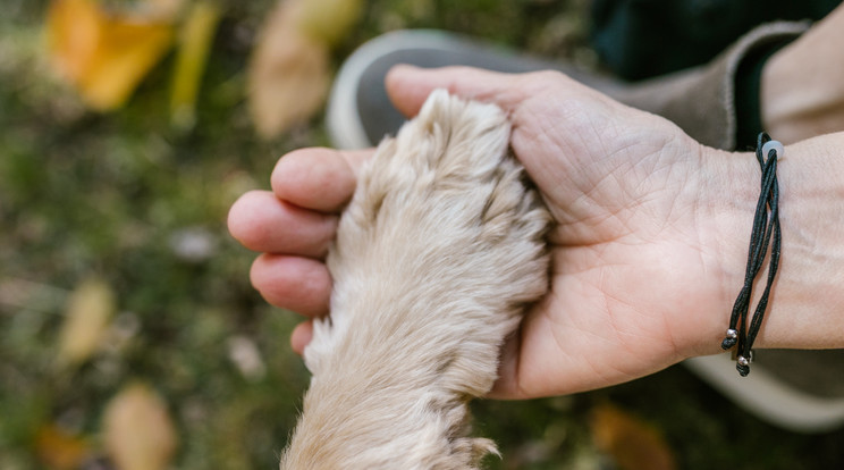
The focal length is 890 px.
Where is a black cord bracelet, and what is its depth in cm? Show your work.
Pixel: (758, 256)
Edge pixels: (740, 374), (776, 142)
Apparent size = √((776 - 740)² + (374 - 142)²) = 235 px
True size ≈ 6.7 cm
Depth = focal length × true size / apparent size = 890 × 6.7 / 235 = 25.4 cm
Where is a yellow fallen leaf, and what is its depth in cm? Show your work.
Pixel: (85, 321)
Edge pixels: (67, 364), (101, 279)
Apparent size = √((101 - 67)² + (364 - 279)²) = 92 px
True size ≈ 4.3 cm
Depth = focal length × true size / apparent size = 890 × 4.3 / 92 = 41.6 cm
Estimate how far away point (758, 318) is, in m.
0.253
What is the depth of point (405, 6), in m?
0.407
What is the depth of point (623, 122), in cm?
26.5
